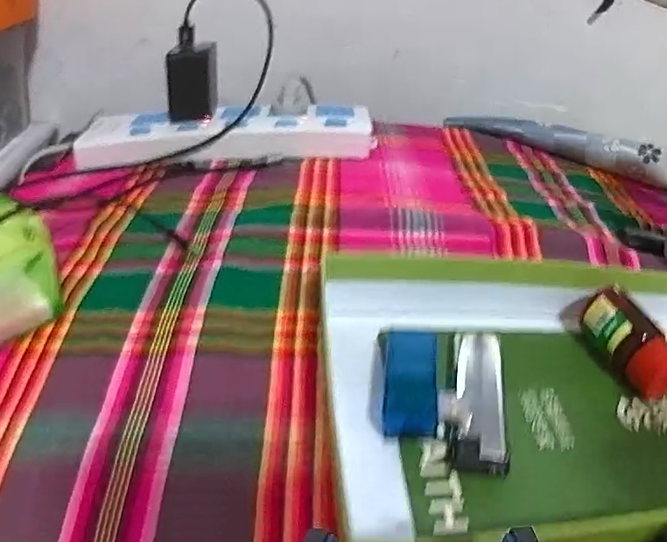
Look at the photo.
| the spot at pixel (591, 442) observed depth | 7.9 in |
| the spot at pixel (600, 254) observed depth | 13.1 in |
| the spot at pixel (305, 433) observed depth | 8.0 in |
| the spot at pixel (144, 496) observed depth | 7.0 in |
